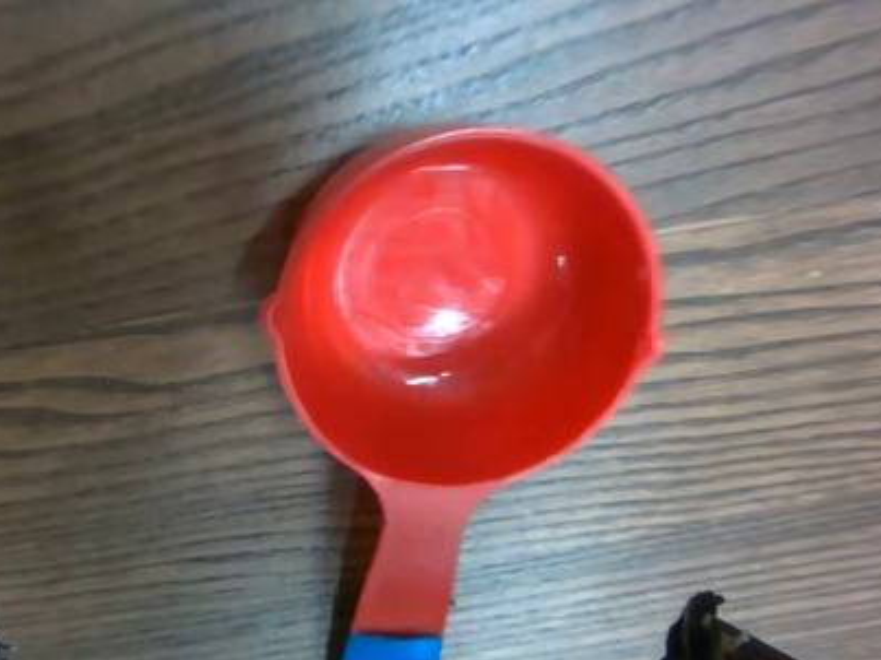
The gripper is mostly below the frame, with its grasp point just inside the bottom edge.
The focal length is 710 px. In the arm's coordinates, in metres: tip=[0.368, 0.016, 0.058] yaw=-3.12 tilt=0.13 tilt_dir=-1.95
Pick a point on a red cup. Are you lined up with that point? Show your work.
Red cup: at (464, 304)
Where the gripper would land: (319, 450)
Error right in the picture ≈ 0.029 m
Error up in the picture ≈ 0.033 m
Picture right, in the arm's axes = (cos(yaw), sin(yaw)) = (cos(-3.12), sin(-3.12)) = (-1.000, -0.022)
Picture up, in the arm's axes = (-sin(yaw), cos(yaw)) = (0.022, -1.000)
Move = error right × picture right + error up × picture up = 0.029 × (-1.000, -0.022) + 0.033 × (0.022, -1.000) = (-0.028, -0.034) m
New position = tip + move = (0.368, 0.016) + (-0.028, -0.034) = (0.340, -0.018) m
Distance to move = √((-0.028)² + (-0.034)²) = 0.044 m
Lined up (within 0.02 m)? 0.044 ≥ 0.02, so no
